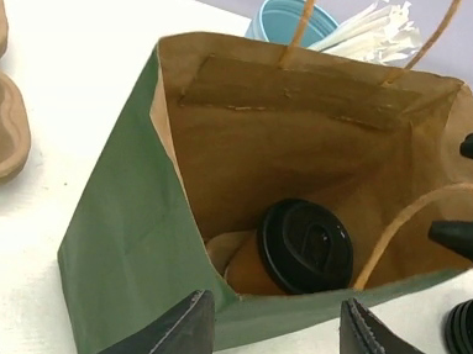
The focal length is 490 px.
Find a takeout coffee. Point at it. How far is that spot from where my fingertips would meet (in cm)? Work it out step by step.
Where the fingertips would meet: pixel (275, 305), depth: about 14.9 cm
Takeout coffee: pixel (304, 244), depth: about 37.3 cm
Ahead = object depth - fingertip depth = 37.3 - 14.9 = 22.4 cm
Right of the fingertips: about 1.5 cm
Down from the fingertips: about -2.1 cm
Distance = sqrt(ahead^2 + right^2 + down^2) = sqrt(22.4^2 + 1.5^2 + (-2.1)^2) = 22.5 cm
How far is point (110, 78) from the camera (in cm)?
50.3
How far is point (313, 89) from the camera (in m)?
0.282
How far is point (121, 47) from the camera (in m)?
0.525
